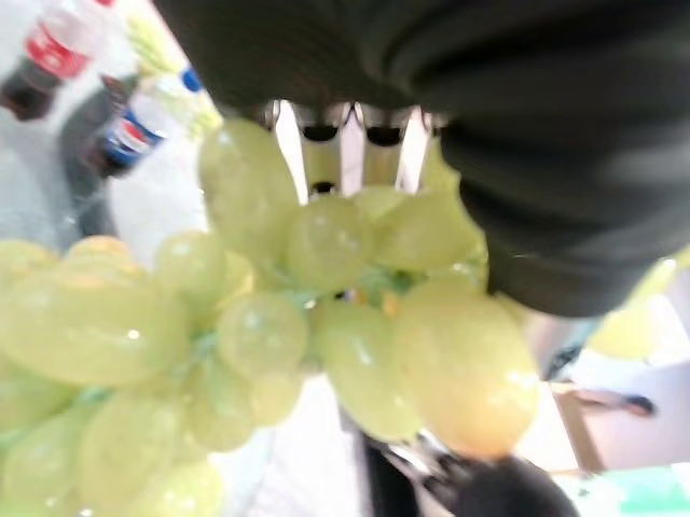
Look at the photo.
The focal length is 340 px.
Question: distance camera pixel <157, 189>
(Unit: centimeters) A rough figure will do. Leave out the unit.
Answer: 56

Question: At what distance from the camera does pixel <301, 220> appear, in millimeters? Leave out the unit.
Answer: 90

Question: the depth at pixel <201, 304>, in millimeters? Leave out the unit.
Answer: 94

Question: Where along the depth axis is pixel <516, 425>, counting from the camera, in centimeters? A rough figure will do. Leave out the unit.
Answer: 7

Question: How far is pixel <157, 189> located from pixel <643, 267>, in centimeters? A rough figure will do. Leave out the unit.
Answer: 63

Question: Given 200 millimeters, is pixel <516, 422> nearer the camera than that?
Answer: Yes.

